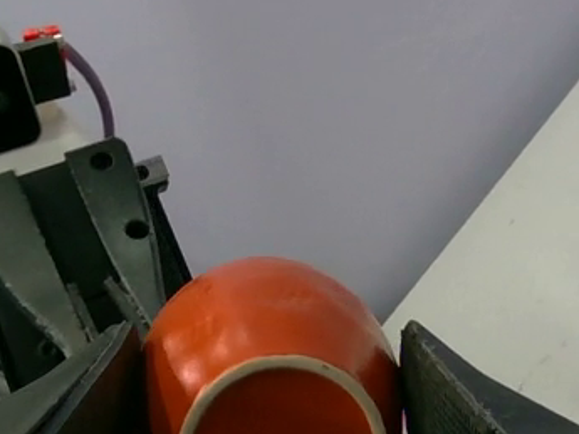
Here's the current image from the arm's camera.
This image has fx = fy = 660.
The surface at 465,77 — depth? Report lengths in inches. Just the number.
30.6
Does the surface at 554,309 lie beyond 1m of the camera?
No.
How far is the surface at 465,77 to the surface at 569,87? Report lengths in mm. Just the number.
131
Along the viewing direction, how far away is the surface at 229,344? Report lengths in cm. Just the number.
12.4
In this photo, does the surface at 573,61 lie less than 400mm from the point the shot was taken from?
No.
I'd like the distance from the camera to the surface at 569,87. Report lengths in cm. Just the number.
79.8
